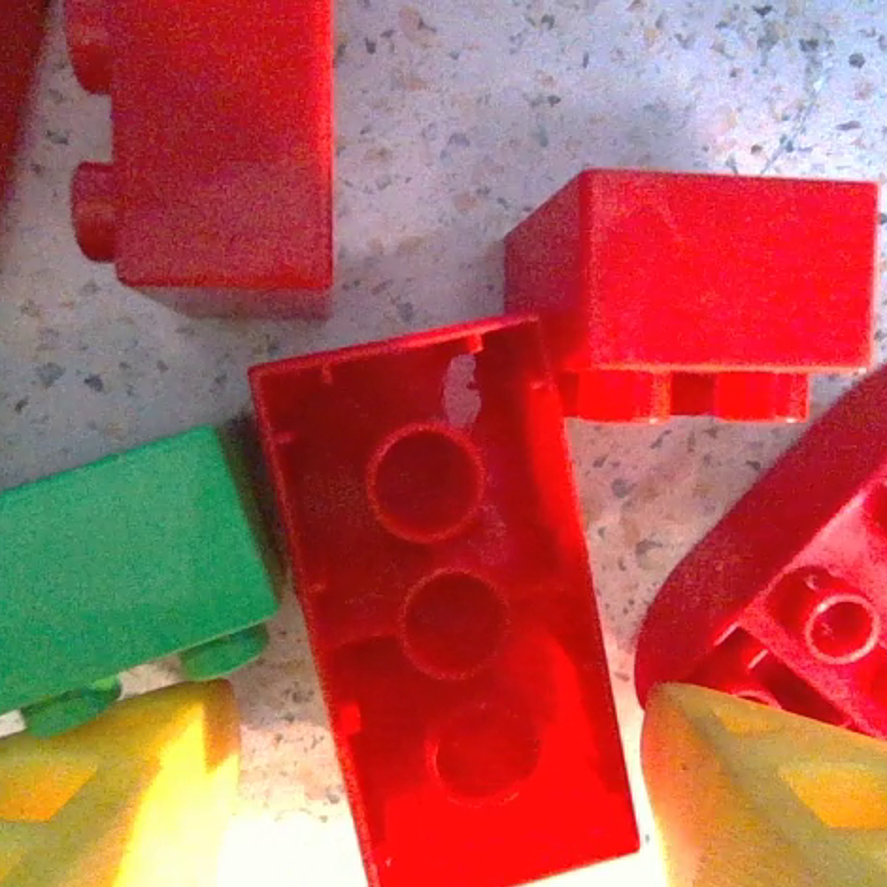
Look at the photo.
In a mirrored copy of this image, which would be further left, the green brick at (x=33, y=595) or the upside-down red brick at (x=448, y=604)?
the upside-down red brick
Does a push to the left in the image carry the green brick at (x=33, y=595) away from or toward the upside-down red brick at (x=448, y=604)?
away from
